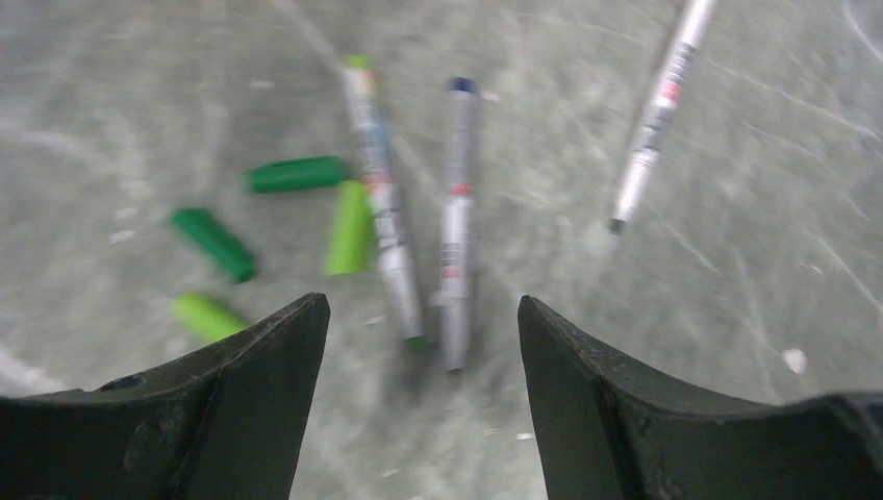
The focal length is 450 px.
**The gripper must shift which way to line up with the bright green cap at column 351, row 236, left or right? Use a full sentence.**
In this image, the bright green cap at column 351, row 236 sits on the gripper's left.

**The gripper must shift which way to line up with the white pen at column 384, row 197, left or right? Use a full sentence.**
In this image, the white pen at column 384, row 197 sits on the gripper's left.

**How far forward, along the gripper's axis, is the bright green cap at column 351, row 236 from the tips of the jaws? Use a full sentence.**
Moving straight along its axis, the tool tip reaches the level of the bright green cap at column 351, row 236 after 4.5 centimeters.

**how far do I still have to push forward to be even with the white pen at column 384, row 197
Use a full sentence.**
The forward distance from the fingertips along the tool axis to the white pen at column 384, row 197 is 6.2 centimeters.

